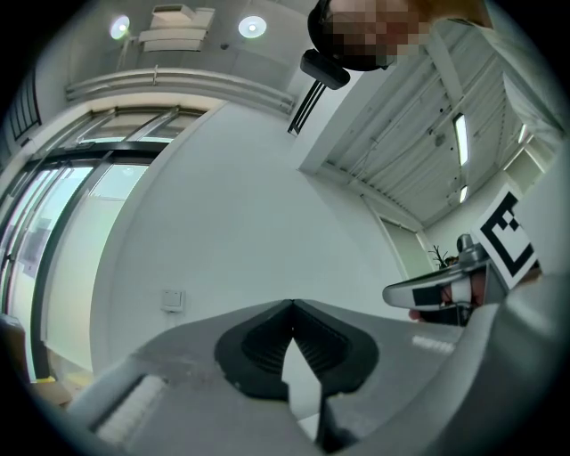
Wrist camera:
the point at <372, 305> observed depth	31 inches.
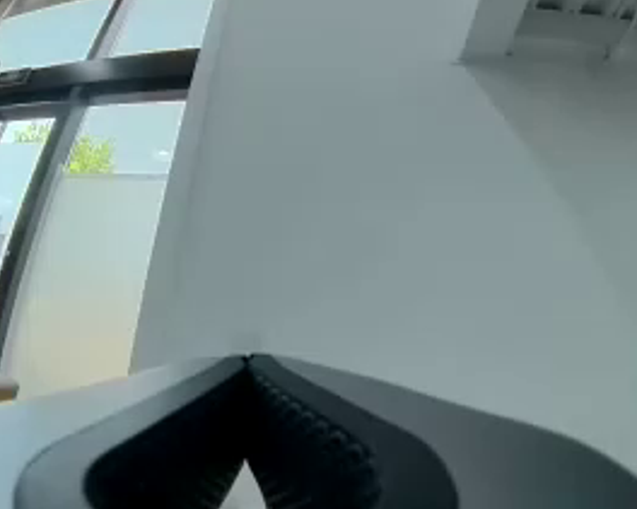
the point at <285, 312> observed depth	46 inches.
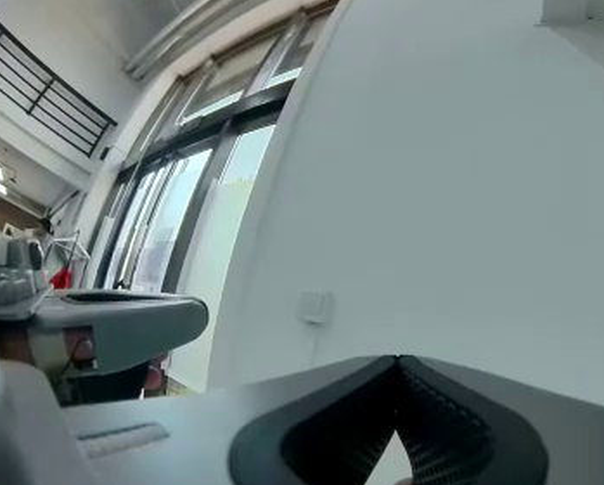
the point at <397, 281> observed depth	23 inches.
